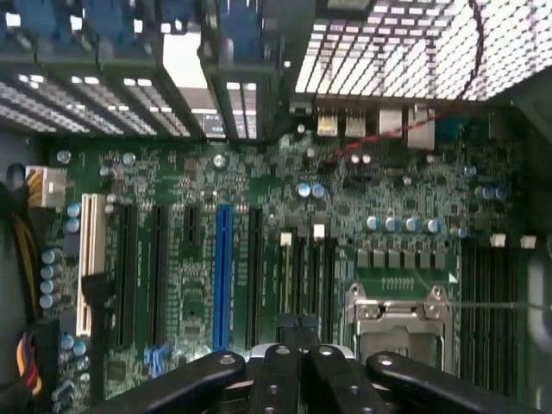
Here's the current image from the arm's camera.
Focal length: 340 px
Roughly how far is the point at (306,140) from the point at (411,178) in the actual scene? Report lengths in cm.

About 7.6 centimetres, straight-line.

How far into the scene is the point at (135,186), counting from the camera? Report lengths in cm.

22.1 centimetres or so.

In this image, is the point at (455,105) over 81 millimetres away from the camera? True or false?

true

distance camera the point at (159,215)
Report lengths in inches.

The point at (159,215) sits about 8.5 inches away.

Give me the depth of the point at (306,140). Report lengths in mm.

It's roughly 227 millimetres from the lens.

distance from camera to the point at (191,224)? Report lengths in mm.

Around 215 millimetres.

